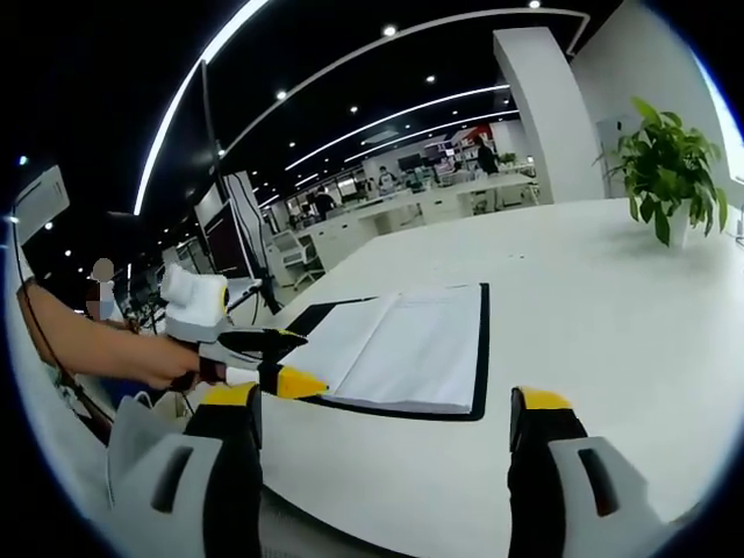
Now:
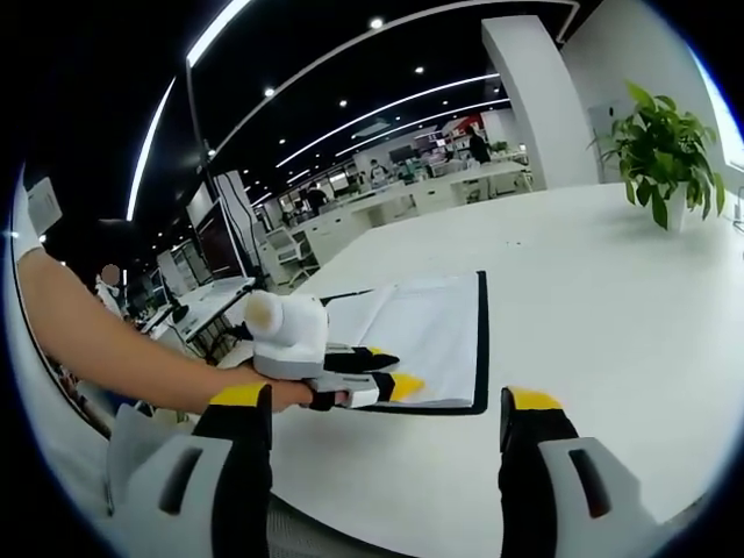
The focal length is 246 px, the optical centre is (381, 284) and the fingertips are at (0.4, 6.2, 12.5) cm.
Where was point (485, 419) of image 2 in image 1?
[482, 424]
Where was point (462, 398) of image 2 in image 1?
[461, 404]
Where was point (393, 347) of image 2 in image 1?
[395, 352]
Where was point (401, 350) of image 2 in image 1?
[403, 356]
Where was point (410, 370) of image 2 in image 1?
[411, 375]
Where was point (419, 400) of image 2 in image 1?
[418, 405]
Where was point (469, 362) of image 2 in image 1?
[468, 369]
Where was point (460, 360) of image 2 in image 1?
[460, 368]
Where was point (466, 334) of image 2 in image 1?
[467, 342]
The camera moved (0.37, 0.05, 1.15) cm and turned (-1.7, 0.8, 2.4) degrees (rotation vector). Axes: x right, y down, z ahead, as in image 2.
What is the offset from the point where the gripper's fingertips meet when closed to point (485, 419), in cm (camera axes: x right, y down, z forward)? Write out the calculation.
Same point in image 1: (482, 424)
Lens distortion: too large to triangulate
Depth by eye ~ 20.8 cm
Right of the camera ~ 10.6 cm
Down from the camera ~ 13.8 cm
Offset = (right, down, depth) - fingertips = (10.6, 13.8, 20.8) - (0.4, 6.2, 12.5) = (10.2, 7.6, 8.3) cm
Between the fingers? no
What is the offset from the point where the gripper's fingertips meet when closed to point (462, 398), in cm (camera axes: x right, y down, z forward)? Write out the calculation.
Same point in image 1: (461, 404)
Lens distortion: too large to triangulate
Depth by eye ~ 23.0 cm
Right of the camera ~ 8.5 cm
Down from the camera ~ 12.0 cm
Offset = (right, down, depth) - fingertips = (8.5, 12.0, 23.0) - (0.4, 6.2, 12.5) = (8.1, 5.8, 10.5) cm
Between the fingers? no
